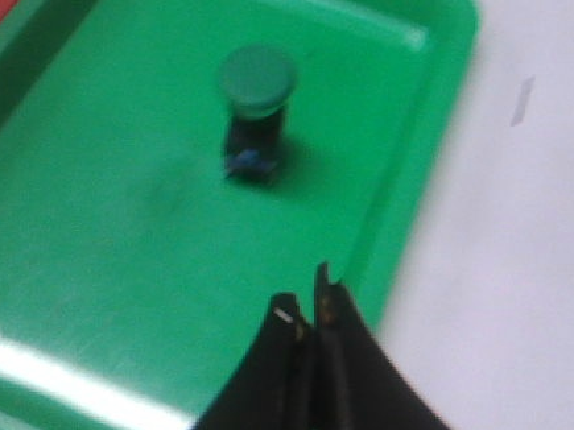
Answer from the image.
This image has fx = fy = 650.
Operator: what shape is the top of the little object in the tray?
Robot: round, like a disc or cap
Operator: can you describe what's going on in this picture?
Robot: a dark gripper reaches in from the bottom over a shiny green tray, which sits beside a pale surface on the right. near the top of the tray there's a small blurry object with a green round top and a dark lower part. a bit of something red shows in the top left corner.
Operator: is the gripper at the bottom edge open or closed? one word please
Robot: closed
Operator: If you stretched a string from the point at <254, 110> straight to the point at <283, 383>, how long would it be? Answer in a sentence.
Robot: They're about 23.1 cm apart.
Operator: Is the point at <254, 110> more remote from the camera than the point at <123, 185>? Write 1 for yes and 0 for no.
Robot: 0
